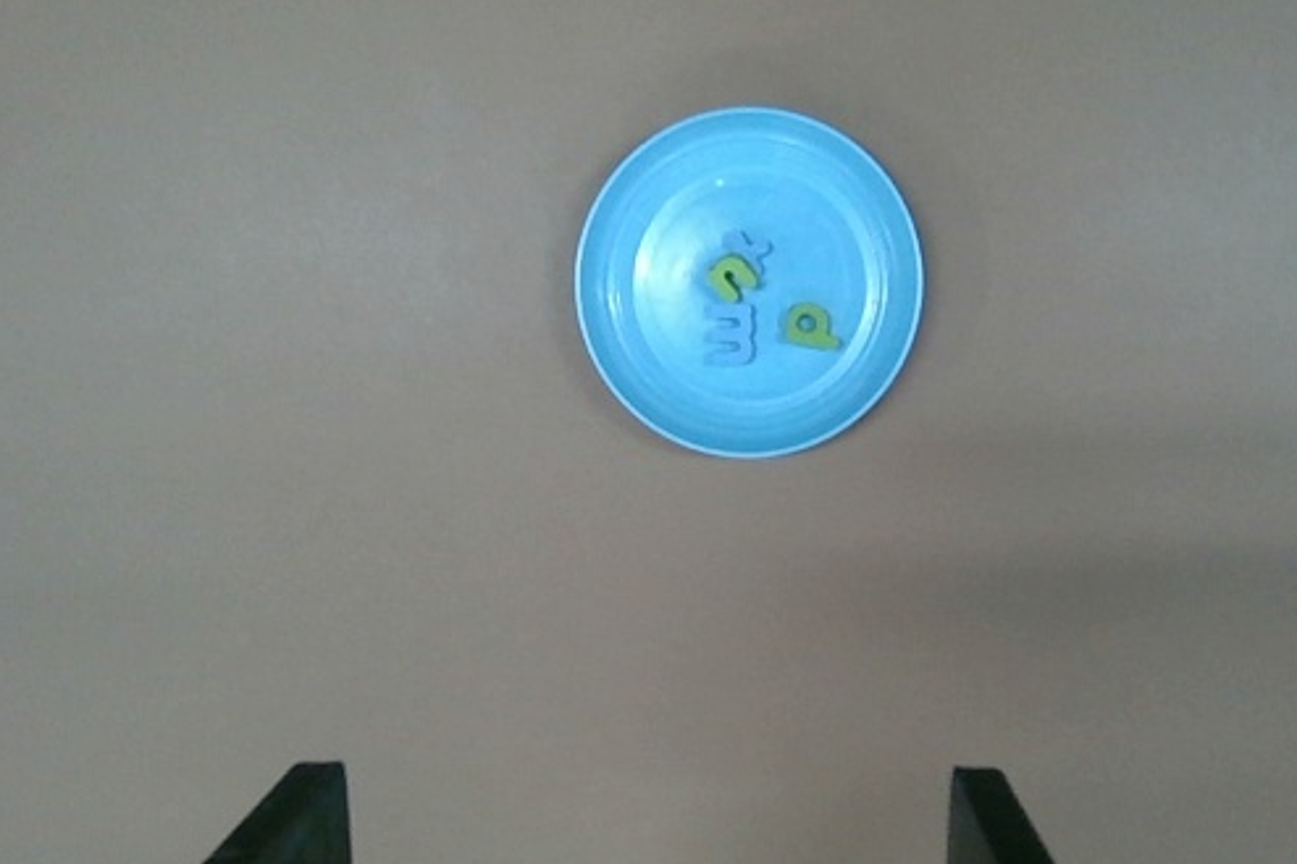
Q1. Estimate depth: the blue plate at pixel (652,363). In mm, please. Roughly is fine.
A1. 606

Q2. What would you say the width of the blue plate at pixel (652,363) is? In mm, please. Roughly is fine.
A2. 201

